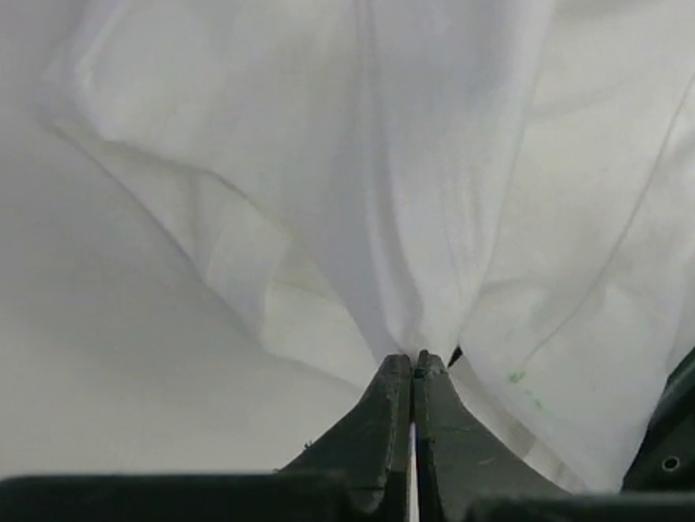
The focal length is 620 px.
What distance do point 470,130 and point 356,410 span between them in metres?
0.115

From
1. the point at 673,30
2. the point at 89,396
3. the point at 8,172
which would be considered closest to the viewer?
the point at 673,30

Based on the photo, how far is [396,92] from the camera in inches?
7.98

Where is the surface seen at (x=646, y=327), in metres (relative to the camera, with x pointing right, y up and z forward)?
(0.140, -0.031, 0.273)

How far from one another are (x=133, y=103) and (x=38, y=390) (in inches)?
5.88

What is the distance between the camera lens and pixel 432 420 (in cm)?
9.9

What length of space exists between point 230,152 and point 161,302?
0.257ft

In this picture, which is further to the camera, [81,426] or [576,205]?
[81,426]

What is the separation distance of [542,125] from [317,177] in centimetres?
9.1

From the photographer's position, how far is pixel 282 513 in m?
0.033

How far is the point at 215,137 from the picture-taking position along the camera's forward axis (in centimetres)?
24.0

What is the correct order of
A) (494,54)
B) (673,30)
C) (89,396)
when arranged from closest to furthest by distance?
(494,54)
(673,30)
(89,396)

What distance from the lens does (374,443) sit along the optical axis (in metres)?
0.089

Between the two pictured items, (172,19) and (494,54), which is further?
(172,19)

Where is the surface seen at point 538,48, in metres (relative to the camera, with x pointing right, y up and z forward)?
(0.062, 0.069, 0.196)

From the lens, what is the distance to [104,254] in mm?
270

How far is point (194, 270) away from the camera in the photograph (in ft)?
0.890

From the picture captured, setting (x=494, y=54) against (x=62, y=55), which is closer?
(x=494, y=54)

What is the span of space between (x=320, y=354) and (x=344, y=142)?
0.345 feet

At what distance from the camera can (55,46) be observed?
0.240m

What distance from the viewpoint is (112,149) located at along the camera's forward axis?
0.826ft

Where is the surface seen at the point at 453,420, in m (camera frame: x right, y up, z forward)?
(0.017, -0.026, 0.099)

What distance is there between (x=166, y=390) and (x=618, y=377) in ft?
0.699
